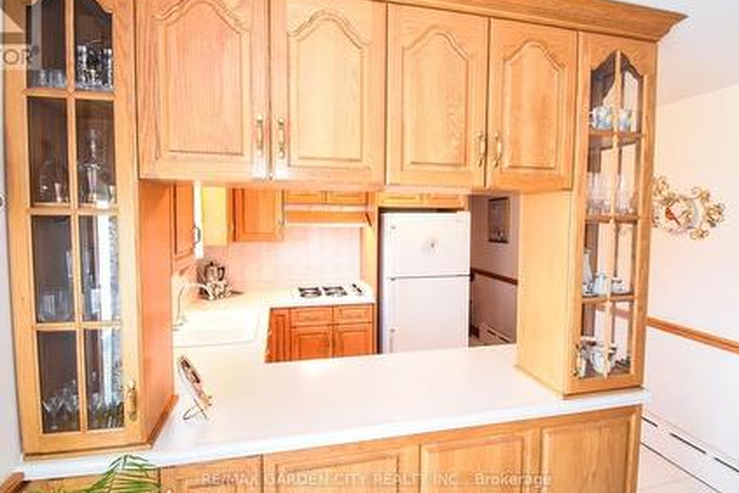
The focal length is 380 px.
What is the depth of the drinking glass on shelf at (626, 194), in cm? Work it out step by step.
Edge pixels: (626, 175), (625, 214)
Real span ≈ 15.3 cm
Span in pixels = sqrt((626 - 625)^2 + (214 - 175)^2) = 39 px
Depth = focal length * real span / span in pixels = 380 * 15.3 / 39 = 149.1 cm
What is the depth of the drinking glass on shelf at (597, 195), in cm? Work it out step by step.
Edge pixels: (598, 172), (598, 214)
Real span ≈ 16.3 cm
Span in pixels = 214 - 172 = 42 px
Depth = focal length * real span / span in pixels = 380 * 16.3 / 42 = 147.5 cm
